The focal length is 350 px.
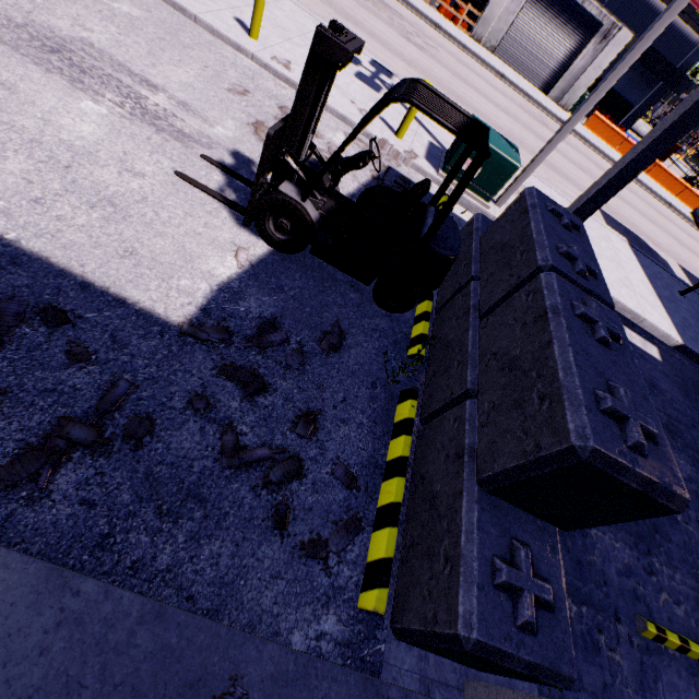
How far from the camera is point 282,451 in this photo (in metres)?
3.20

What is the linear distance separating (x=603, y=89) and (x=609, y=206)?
1186 centimetres

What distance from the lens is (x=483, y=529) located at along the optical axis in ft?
8.71

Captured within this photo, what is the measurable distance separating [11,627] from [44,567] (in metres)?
0.26

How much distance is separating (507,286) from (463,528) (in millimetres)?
2511

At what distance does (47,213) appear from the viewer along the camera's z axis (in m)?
3.43

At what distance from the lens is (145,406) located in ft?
9.50

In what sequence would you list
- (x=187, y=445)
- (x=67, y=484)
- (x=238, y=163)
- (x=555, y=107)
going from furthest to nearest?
(x=555, y=107) > (x=238, y=163) > (x=187, y=445) > (x=67, y=484)

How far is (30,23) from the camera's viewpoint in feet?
15.8

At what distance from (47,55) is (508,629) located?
26.3 ft

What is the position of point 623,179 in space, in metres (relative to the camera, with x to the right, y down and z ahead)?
(3.76, -2.33, 4.80)

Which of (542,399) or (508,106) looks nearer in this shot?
(542,399)

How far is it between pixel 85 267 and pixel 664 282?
1605cm

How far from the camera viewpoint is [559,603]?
8.55 feet

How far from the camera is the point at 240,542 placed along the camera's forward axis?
2684mm

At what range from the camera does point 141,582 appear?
7.60 ft

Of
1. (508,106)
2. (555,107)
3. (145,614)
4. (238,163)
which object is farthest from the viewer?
(555,107)

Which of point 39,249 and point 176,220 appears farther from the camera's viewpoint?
point 176,220

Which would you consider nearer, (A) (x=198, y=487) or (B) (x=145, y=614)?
(B) (x=145, y=614)

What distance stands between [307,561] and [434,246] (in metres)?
3.46

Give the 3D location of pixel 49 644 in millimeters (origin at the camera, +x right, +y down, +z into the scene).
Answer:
(-1523, 1501, 1775)

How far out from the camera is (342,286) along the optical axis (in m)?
4.77

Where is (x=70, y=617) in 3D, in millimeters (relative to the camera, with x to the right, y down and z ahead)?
(-1480, 1422, 1854)
